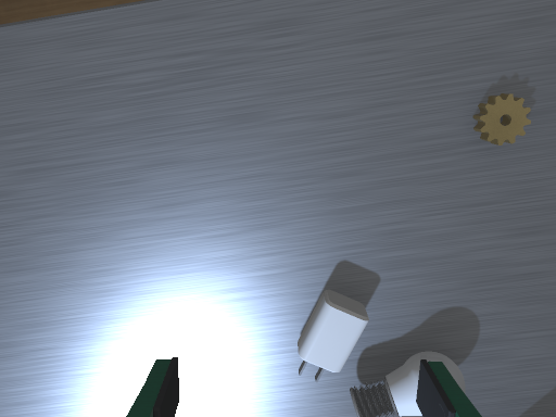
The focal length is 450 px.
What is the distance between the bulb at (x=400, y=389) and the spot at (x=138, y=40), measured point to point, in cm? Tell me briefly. The distance of the bulb at (x=400, y=389) from the spot at (x=138, y=40) is about 27.2 cm.
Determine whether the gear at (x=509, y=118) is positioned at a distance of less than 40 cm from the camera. yes
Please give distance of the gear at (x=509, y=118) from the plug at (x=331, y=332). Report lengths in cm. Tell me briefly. The distance from the gear at (x=509, y=118) to the plug at (x=331, y=332) is 17.0 cm.
